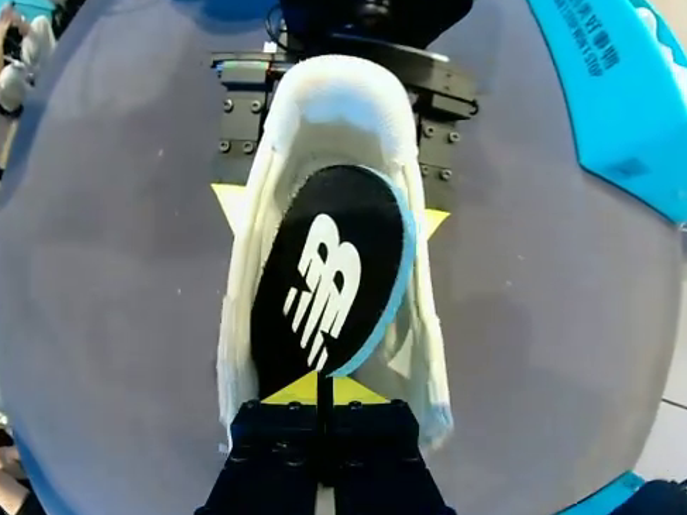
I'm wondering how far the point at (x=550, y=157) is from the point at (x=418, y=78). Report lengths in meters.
About 0.176m.
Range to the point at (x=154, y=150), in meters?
About 0.181m.
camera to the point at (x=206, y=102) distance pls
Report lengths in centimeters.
About 18.6cm.
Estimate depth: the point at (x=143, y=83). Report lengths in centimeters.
About 18.3cm.
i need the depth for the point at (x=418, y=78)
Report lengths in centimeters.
About 11.6cm.
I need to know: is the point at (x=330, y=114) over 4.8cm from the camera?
Yes.
